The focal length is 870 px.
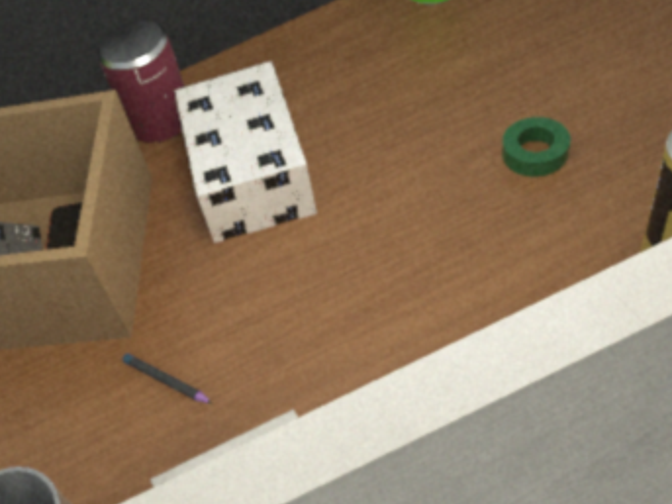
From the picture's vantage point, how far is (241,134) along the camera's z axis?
0.816 meters

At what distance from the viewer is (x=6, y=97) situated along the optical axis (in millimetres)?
1259

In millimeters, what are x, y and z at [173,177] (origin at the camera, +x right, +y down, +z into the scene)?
(-170, -78, 891)

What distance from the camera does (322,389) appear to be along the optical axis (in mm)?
713

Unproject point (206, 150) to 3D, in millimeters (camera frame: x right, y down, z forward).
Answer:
(-122, -96, 809)

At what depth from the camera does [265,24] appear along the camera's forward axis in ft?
4.589

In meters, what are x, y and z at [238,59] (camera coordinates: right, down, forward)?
(-0.114, -0.219, 0.997)

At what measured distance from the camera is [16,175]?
0.866 m

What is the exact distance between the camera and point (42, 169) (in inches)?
33.92

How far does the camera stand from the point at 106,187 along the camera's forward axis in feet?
2.449

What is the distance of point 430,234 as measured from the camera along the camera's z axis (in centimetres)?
80.1

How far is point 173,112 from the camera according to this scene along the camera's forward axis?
90.4 cm
